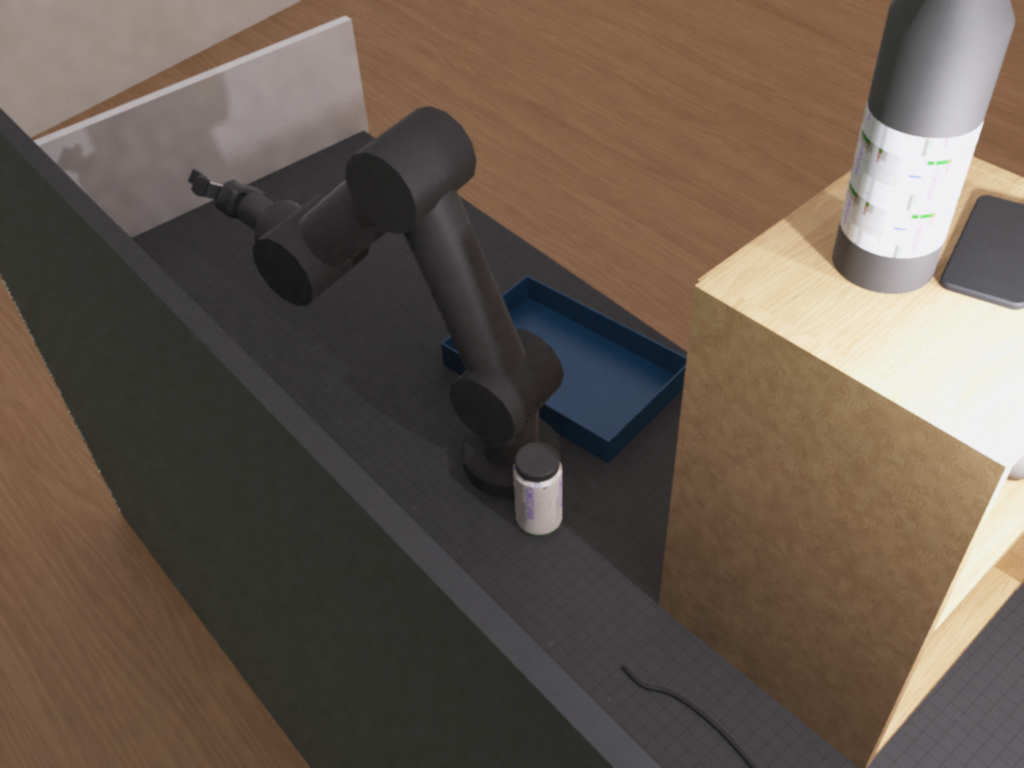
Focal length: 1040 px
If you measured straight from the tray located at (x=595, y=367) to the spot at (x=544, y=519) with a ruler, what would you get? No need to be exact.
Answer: 0.3 m.
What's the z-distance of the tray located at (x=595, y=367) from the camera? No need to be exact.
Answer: 1.6 m.
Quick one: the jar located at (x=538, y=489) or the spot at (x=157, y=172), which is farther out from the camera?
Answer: The spot at (x=157, y=172).
